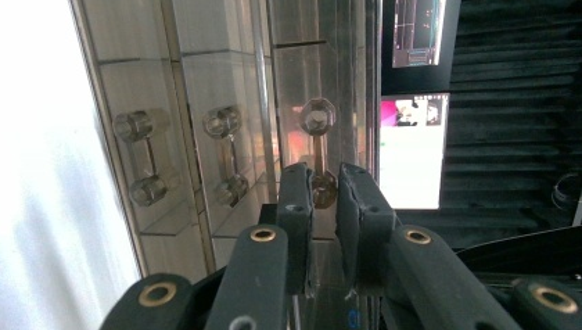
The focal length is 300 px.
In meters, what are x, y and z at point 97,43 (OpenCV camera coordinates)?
(-0.069, -0.043, 0.107)

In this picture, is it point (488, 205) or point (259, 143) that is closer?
point (259, 143)

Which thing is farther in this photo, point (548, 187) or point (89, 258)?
point (548, 187)

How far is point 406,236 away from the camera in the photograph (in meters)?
0.068

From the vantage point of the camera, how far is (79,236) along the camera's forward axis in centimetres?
10.8

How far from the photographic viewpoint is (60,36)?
0.330 ft

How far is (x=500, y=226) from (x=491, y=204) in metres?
0.151

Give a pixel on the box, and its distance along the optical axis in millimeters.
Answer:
(207,61), 103 millimeters

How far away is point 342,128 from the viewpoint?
8.6 centimetres

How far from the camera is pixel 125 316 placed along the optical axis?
0.050 meters

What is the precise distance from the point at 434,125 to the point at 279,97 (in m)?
1.383

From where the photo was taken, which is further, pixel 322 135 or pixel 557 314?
pixel 322 135

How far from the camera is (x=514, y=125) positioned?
1624 mm

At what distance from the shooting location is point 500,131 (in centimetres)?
164.1

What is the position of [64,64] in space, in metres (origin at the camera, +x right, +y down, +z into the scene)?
(-0.077, -0.034, 0.102)

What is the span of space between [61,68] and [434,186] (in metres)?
1.466

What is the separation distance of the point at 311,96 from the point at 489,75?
1.895 meters

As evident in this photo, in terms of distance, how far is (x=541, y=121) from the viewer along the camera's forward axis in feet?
5.238
